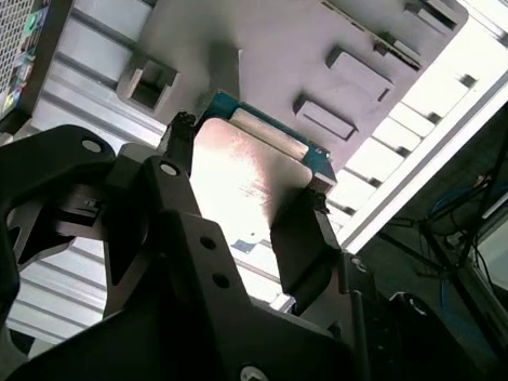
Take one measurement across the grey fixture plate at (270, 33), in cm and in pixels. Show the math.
Physical size ≈ 21.4 cm
Endpoints: (157, 3), (420, 74)
Apparent size = √((420 − 157)² + (74 − 3)²) = 272 px
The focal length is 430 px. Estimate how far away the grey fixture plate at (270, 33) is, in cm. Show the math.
Depth = focal length × physical size ÷ apparent size = 430 × 21.4 ÷ 272 = 33.8 cm
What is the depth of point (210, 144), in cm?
13.8
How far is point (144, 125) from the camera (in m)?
0.40
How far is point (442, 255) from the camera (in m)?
1.19
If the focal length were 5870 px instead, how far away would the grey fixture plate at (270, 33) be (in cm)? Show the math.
Depth = focal length × physical size ÷ apparent size = 5870 × 21.4 ÷ 272 = 461.8 cm
